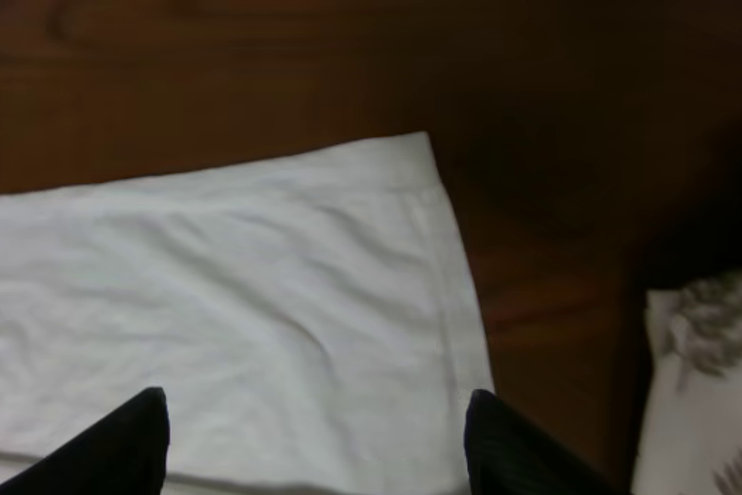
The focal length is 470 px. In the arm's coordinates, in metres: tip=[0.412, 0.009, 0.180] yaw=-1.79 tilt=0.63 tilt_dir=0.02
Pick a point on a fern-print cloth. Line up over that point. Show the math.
Fern-print cloth: pixel (706, 467)
Spot straight below the gripper: (370, 369)
Gap right in the image: about 0.146 m
Gap up in the image: about -0.036 m
Image right, in the arm's axes = (cos(yaw), sin(yaw)) = (cos(-1.79), sin(-1.79)) = (-0.217, -0.976)
Image up, in the arm's axes = (-sin(yaw), cos(yaw)) = (0.976, -0.217)
Move = gap right * image right + gap up * image up = 0.146 * (-0.217, -0.976) + (-0.036) * (0.976, -0.217) = (-0.067, -0.135) m
New position = tip + move = (0.412, 0.009) + (-0.067, -0.135) = (0.345, -0.126) m
Distance to move = sqrt((-0.067)^2 + (-0.135)^2) = 0.151 m
Lined up before moving (within 0.02 m)? 0.151 >= 0.02, so no
